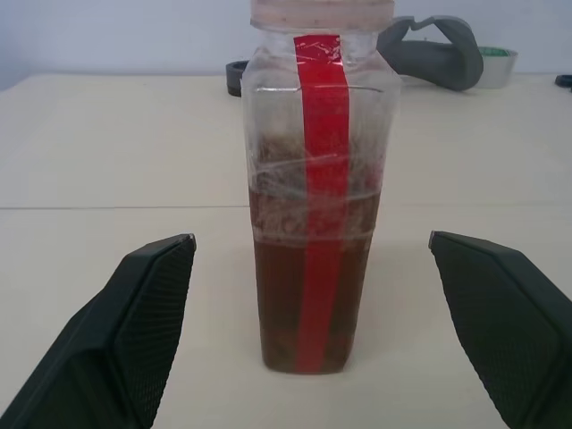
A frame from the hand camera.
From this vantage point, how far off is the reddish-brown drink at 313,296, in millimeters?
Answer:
I'd say 134 mm.
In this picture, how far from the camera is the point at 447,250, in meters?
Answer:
Close to 0.093 m.
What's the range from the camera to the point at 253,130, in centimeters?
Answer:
Close to 10.6 cm.
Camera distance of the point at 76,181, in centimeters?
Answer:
It's 31.3 cm away.
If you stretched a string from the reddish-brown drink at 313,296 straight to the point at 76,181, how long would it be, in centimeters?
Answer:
~27.4 cm
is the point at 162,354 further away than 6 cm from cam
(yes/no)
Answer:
yes
